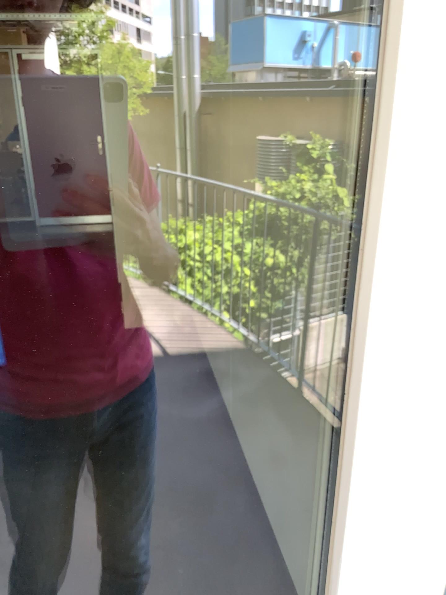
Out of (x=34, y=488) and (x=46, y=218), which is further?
(x=34, y=488)

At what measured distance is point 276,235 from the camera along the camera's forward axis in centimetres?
156

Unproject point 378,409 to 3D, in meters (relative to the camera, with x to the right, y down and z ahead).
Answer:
(0.13, 0.10, 0.43)

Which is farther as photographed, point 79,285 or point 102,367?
point 102,367

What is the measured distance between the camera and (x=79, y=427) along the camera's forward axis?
106 centimetres

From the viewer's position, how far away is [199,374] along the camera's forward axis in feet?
9.75

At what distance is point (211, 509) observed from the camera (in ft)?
6.59

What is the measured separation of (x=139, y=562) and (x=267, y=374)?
28.2 inches

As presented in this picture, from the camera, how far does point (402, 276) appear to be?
1.25 ft

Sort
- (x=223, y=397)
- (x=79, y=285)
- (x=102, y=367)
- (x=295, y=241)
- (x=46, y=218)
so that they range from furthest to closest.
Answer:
(x=223, y=397) > (x=295, y=241) > (x=102, y=367) > (x=79, y=285) > (x=46, y=218)

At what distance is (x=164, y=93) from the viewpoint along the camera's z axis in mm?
3178

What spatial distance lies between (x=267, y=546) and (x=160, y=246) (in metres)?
1.37

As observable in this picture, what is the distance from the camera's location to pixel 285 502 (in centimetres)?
157

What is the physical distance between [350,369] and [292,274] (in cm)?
102

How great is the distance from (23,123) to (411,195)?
1.74ft

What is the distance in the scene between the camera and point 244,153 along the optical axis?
176 centimetres

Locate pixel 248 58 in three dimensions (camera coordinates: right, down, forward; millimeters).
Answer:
(89, -785, 1682)

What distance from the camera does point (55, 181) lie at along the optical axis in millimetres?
729

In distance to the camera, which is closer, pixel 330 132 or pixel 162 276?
pixel 162 276

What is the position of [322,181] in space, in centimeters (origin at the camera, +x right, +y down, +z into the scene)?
(22, -24, 108)

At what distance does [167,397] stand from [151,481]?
75 centimetres

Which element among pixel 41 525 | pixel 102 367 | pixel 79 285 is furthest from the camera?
pixel 41 525

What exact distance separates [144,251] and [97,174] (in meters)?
0.20
